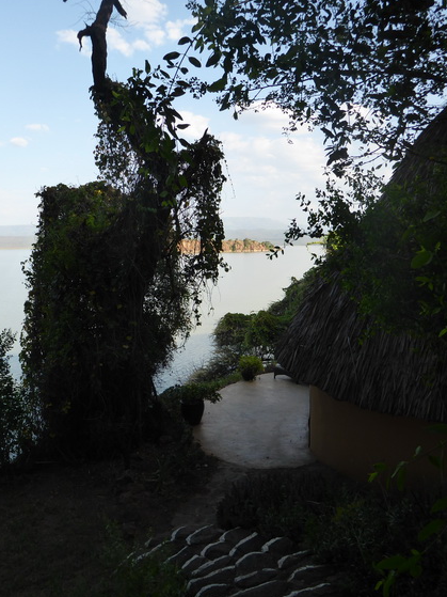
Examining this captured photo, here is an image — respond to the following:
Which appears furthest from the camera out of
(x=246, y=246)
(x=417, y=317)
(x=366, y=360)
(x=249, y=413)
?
(x=246, y=246)

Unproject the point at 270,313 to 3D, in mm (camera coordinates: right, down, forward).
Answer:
(1378, 438, 16237)

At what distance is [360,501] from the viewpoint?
4.56 meters

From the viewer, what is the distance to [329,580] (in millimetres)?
3737

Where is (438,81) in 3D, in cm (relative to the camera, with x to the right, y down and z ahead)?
(118, -118, 301)

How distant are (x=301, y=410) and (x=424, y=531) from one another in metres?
8.81

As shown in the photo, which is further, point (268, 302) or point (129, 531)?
point (268, 302)

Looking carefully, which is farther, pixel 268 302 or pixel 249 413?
pixel 268 302

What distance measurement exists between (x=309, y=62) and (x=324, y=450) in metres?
5.44

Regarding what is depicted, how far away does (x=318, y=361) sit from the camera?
21.1 ft

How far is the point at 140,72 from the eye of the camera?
4.15 meters

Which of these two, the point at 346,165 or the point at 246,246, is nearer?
the point at 346,165

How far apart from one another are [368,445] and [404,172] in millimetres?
3190

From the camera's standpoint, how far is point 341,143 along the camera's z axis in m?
3.18

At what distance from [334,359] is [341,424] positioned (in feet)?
3.37

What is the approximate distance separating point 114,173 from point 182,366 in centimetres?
813

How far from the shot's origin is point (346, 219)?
328 cm

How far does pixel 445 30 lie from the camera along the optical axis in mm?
3140

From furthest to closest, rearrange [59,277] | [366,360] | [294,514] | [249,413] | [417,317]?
[249,413] > [59,277] > [366,360] > [294,514] > [417,317]

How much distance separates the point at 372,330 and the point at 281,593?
1.82m

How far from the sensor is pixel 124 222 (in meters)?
7.04

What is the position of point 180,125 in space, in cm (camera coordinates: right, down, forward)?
(-20, -82, 262)

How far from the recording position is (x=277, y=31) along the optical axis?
2.88m
